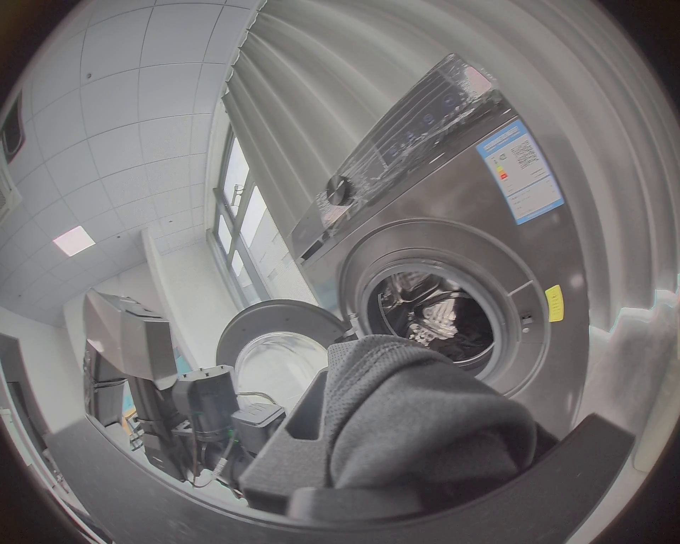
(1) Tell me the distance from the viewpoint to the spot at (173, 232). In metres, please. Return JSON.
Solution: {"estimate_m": 2.673}
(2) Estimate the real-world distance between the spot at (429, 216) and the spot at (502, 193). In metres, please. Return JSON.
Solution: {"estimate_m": 0.105}
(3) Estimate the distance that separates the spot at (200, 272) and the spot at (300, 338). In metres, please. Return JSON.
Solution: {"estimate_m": 4.023}
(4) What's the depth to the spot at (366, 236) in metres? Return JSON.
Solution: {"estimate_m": 0.344}
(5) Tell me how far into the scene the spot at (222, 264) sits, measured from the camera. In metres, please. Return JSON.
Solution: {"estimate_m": 3.439}
